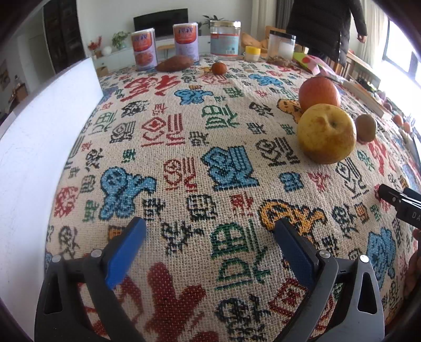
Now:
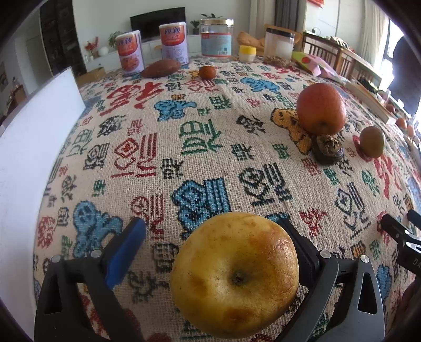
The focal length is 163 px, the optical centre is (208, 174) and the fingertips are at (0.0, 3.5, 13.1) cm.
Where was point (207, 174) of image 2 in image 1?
[229, 143]
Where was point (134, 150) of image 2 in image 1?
[162, 126]
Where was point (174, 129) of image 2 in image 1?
[196, 111]
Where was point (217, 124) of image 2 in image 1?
[233, 108]
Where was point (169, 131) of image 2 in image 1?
[192, 112]
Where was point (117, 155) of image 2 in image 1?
[145, 130]
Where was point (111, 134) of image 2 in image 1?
[136, 114]
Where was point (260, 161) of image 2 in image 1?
[272, 135]
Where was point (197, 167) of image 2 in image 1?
[221, 137]
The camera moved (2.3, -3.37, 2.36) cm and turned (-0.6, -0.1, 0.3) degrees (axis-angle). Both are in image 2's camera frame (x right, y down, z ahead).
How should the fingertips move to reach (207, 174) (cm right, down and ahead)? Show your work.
Match in image 1: (229, 143)
Lens distortion: small
With the camera's turn undone = (229, 143) rotated by (0.6, 0.1, -0.3) degrees = (229, 141)
Parallax in y = 141 - 174 = -33 px
Pixels from centre = 141 - 174 = -33 px
Depth = (focal length * move down - pixels from centre * move ahead) / parallax = (163 * (-3.37) - (-33) * 2.36) / (-33) = (-549.31 - (-77.88)) / (-33) = -471.43 / (-33) = 14.3 cm
Right of the camera = (x - centre x) * depth / focal length = (207 - 208) * 14.3 / 163 = -0.1 cm
Down from the camera = (y - centre y) * depth / focal length = (174 - 174) * 14.3 / 163 = 0.0 cm
From the fingertips = (right, down, depth) - fingertips = (-0.1, 0.0, 14.3) - (0.0, 3.5, 13.1) = (-0.1, -3.5, 1.2) cm
Between the fingers? no
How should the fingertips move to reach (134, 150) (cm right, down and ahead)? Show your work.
Match in image 1: (162, 126)
Lens distortion: too large to triangulate
Estimated depth ≈ 15.9 cm
Right of the camera ≈ -7.8 cm
Down from the camera ≈ -2.5 cm
From the fingertips = (right, down, depth) - fingertips = (-7.8, -2.5, 15.9) - (0.0, 3.5, 13.1) = (-7.8, -6.0, 2.8) cm
Between the fingers? no
